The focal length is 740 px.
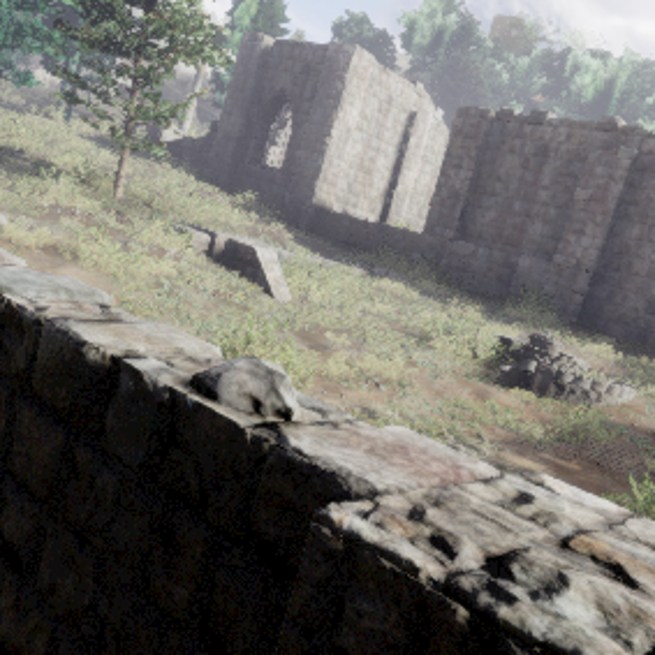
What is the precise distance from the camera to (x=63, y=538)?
359 cm

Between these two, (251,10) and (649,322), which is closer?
(649,322)

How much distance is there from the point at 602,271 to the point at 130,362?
21.0 meters

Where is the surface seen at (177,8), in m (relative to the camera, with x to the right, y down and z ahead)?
(-4.17, -8.73, 20.99)

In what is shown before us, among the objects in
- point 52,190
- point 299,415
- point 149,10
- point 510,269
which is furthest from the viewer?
point 510,269

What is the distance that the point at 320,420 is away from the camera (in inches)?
124

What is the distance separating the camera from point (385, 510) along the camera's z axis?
7.01ft

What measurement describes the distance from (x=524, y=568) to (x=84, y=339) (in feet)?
8.01

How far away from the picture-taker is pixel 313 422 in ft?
10.1

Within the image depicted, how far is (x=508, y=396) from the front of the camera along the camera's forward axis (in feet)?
46.3

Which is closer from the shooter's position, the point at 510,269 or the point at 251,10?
the point at 510,269

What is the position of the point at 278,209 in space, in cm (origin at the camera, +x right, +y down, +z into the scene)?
(-198, -464, 2995)

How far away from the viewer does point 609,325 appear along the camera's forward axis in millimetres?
21984

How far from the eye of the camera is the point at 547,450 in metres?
11.8

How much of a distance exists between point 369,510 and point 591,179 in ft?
72.7

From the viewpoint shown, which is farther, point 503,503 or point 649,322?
point 649,322

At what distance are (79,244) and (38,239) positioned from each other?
1020 millimetres

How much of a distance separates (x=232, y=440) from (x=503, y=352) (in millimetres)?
14198

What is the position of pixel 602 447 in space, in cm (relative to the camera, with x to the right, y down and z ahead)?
(458, 203, 1240)

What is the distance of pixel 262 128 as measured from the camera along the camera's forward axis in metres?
31.0

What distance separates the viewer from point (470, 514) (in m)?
2.27

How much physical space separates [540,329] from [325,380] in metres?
9.69

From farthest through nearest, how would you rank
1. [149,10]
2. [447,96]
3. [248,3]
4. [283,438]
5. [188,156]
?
[447,96]
[248,3]
[188,156]
[149,10]
[283,438]
